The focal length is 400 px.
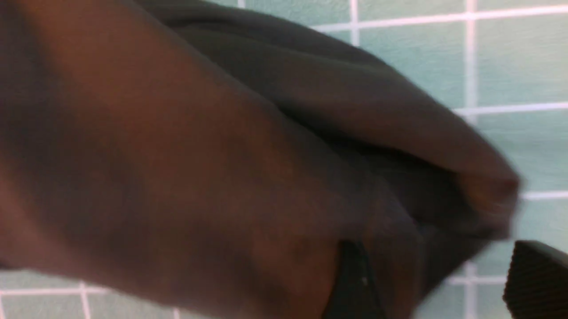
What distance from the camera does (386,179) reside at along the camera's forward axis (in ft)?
0.58

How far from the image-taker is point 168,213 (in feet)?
0.58

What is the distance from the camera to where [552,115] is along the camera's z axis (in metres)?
0.17

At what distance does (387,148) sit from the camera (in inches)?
6.93

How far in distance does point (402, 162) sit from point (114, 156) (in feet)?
0.41

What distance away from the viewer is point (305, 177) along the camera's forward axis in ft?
0.55

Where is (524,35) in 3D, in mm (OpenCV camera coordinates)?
(94, -54, 164)

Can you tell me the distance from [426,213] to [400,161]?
2.6cm

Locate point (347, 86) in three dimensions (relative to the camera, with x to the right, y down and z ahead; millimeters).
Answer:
(23, -33, 167)

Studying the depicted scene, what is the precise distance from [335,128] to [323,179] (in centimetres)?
2.2

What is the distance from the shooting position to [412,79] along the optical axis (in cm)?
17.3

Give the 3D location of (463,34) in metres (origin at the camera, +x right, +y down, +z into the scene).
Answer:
(0.070, -0.055, 0.167)

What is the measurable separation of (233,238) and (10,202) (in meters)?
0.10

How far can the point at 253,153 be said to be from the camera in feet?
0.55

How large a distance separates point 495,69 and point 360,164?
68 millimetres

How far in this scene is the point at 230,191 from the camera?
0.17 m

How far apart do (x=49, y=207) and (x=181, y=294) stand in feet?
0.23

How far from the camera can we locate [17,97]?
16.9 centimetres
